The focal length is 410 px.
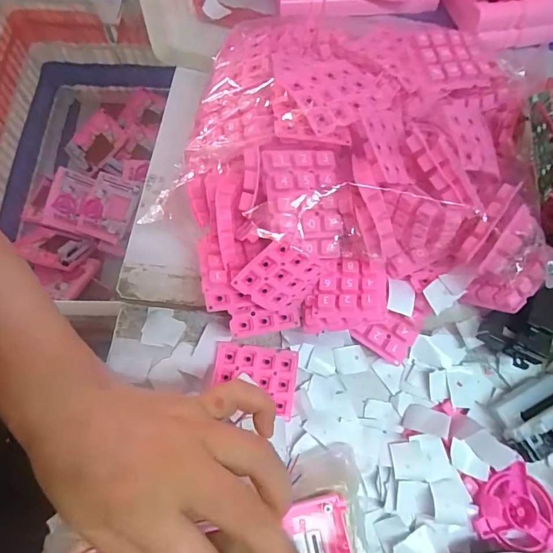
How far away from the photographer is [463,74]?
29.9 centimetres

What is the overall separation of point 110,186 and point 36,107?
337mm

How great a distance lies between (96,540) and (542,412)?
0.277 m

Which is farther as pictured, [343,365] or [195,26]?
[195,26]

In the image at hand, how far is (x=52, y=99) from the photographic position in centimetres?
122.9

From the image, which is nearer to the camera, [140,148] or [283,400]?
[283,400]

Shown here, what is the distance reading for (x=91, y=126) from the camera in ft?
3.801

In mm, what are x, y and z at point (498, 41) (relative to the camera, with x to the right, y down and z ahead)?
(214, -225, 392)

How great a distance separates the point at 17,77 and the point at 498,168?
1.167m

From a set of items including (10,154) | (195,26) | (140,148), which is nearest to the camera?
(195,26)

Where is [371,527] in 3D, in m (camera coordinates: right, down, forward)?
(0.063, 0.167, 0.271)

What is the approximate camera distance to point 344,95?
26.8 centimetres

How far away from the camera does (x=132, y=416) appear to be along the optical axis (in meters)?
0.210

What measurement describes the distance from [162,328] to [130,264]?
0.056m

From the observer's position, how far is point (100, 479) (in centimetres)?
18.2

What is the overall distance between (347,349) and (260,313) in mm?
70

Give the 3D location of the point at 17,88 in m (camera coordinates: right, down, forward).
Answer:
(-0.648, -0.470, 1.020)

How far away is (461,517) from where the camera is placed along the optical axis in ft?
0.858

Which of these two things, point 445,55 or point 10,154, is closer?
point 445,55

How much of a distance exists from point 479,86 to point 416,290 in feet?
0.524

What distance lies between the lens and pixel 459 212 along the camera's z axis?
262mm

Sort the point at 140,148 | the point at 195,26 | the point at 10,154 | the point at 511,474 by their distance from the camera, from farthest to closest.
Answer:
the point at 140,148 > the point at 10,154 > the point at 195,26 > the point at 511,474

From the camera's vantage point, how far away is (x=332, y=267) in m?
0.293
